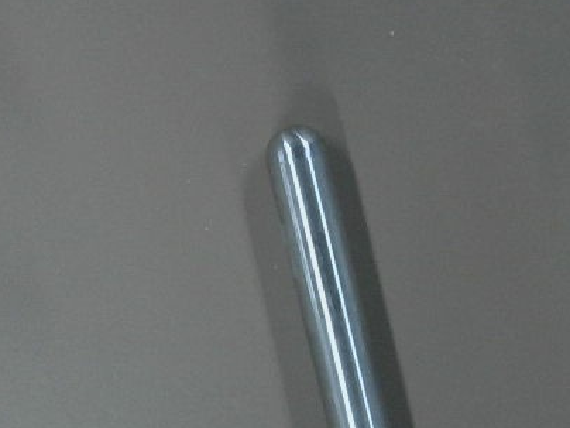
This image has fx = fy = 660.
> Depth reading at the spot at pixel (x=281, y=379)? Answer in a sentence.
Relative to the camera, the spot at pixel (x=281, y=379) sits at a depth of 11 inches.
> i need the depth for the spot at pixel (x=83, y=372)
Answer in a sentence.
The z-distance from the camera to the spot at pixel (x=83, y=372) is 10 inches.
> How long would a straight line from the spot at pixel (x=83, y=372) to the spot at pixel (x=89, y=154) be? Answer in a sentence.
The actual distance between the spot at pixel (x=83, y=372) and the spot at pixel (x=89, y=154) is close to 4 inches.
> I'm checking: the spot at pixel (x=250, y=171) further than 23 inches from the camera?
No.
> Depth reading at the spot at pixel (x=486, y=17)? Answer in a sentence.
The distance between the camera and the spot at pixel (x=486, y=17) comes out to 11 inches.
> Is the spot at pixel (x=377, y=208) less than 20 inches out from the lens?
Yes.
> How far does the spot at pixel (x=495, y=218) lie from the point of view of this shot? Answer in a sentence.
The scene depth at the spot at pixel (x=495, y=218) is 11 inches.
> i need the depth for the spot at pixel (x=89, y=154)
Answer in a sentence.
The depth of the spot at pixel (x=89, y=154) is 10 inches.
